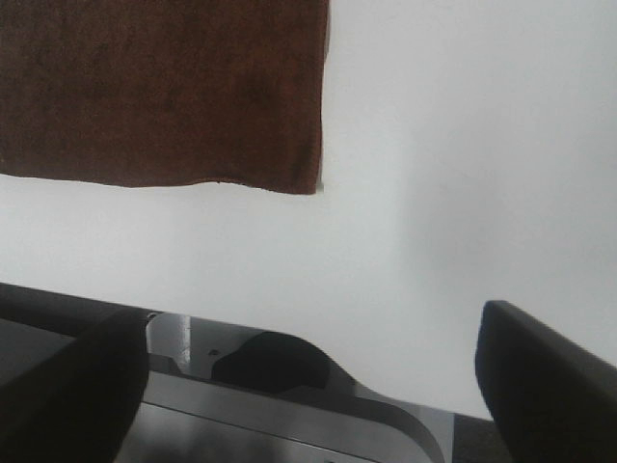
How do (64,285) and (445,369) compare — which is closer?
(445,369)

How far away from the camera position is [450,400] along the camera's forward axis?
0.242 meters

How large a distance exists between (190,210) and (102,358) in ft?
0.637

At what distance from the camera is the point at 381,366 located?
0.253 meters

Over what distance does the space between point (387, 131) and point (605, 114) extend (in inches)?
3.69

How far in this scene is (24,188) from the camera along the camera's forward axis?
1.080 ft

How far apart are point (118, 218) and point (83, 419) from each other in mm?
231

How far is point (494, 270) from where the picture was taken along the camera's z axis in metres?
0.229

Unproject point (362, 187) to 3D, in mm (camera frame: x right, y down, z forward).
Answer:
(27, -14, 248)

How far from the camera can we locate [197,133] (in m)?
0.276

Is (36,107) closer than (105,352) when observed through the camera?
No

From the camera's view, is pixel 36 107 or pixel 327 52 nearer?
pixel 327 52

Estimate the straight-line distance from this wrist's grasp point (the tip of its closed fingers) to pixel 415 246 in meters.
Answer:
0.132

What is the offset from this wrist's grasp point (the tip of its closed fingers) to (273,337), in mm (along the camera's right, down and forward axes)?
(-20, 38, 154)

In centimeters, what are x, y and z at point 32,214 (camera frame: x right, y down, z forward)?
(-18.6, 0.0, 32.9)

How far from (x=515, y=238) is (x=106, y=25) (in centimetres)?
25.7

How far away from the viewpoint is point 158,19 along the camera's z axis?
0.278 metres

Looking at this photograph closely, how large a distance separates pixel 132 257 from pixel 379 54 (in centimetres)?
19.0

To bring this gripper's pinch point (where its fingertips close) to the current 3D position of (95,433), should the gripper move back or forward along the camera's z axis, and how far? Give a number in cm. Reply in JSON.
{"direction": "back", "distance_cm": 2.7}

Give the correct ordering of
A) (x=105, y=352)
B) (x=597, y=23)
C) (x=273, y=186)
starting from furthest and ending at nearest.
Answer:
1. (x=273, y=186)
2. (x=597, y=23)
3. (x=105, y=352)

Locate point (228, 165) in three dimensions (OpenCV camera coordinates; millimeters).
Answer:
(-45, -28, 271)

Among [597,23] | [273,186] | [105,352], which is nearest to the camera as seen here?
[105,352]

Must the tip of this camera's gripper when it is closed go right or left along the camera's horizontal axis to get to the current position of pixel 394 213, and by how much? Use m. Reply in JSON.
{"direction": "right", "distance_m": 0.043}

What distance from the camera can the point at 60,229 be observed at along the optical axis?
32.1 centimetres

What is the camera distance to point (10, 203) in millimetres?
335

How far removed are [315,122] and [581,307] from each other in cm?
15.2

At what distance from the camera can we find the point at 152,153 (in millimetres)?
288
